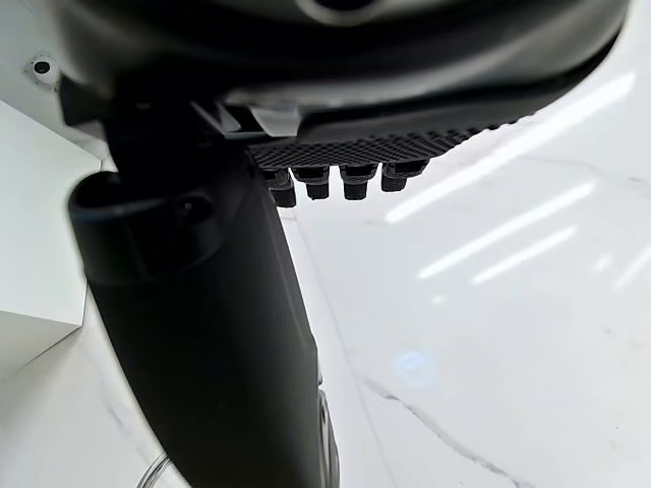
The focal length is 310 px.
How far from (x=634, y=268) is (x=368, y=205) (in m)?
0.429

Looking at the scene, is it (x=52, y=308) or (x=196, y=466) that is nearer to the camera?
(x=196, y=466)

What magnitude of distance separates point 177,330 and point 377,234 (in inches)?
22.73

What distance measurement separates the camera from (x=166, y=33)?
0.040 m

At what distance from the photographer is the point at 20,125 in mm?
882

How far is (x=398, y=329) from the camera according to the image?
515 millimetres

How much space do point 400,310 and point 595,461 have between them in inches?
11.81

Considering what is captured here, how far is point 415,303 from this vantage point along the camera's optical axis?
52.2cm

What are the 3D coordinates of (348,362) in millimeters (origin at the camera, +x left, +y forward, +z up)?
(-31, 529, -201)

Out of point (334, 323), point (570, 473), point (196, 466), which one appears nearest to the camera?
point (196, 466)

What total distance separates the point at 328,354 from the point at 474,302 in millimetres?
264

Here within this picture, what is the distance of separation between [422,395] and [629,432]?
243 millimetres

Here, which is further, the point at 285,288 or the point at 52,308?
the point at 52,308

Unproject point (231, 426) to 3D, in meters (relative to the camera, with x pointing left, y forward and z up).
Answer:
(0.017, 0.052, -0.031)

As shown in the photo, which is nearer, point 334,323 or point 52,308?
point 334,323

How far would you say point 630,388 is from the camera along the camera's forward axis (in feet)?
1.196

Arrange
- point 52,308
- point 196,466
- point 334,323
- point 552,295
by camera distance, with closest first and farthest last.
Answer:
point 196,466 → point 552,295 → point 334,323 → point 52,308

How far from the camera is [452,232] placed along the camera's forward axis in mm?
546

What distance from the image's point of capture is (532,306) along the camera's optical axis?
0.447m

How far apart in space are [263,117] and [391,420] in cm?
51.2

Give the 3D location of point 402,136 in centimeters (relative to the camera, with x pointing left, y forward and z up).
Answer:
(-1.5, 6.5, 2.3)

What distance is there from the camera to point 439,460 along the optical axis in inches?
16.47

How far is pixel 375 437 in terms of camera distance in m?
0.463
